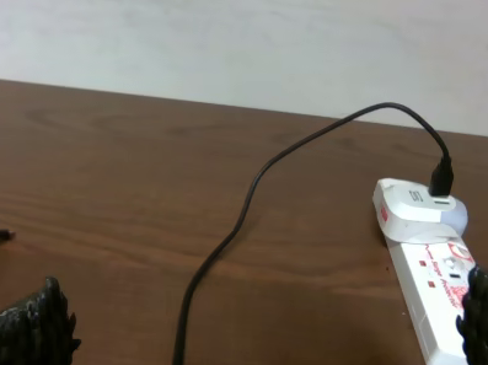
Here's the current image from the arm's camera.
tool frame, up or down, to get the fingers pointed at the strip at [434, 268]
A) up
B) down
B
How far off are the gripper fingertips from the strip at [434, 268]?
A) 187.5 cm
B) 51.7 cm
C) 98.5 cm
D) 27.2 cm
D
